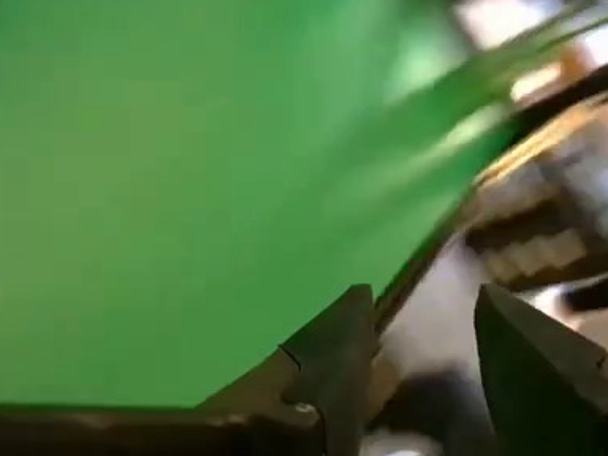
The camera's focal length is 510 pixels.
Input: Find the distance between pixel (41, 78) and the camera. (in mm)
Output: 334 millimetres.
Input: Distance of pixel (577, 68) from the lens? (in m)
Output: 0.548 metres.
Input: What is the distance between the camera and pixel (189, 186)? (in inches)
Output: 14.4 inches.
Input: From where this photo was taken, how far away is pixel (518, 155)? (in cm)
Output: 58.1 centimetres.
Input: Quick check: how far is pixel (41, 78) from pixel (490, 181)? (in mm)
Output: 453 millimetres.
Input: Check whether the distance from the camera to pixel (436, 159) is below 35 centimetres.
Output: No.
